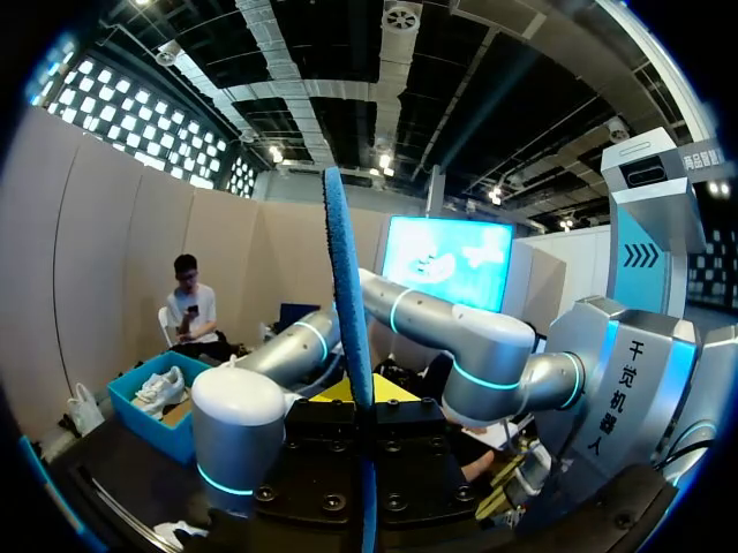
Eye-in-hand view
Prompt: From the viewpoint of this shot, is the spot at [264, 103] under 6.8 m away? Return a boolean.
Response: True

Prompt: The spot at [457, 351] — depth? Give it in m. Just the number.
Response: 0.3

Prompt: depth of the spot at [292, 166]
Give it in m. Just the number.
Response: 6.5

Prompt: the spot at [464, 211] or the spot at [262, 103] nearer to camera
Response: spot at [262, 103]

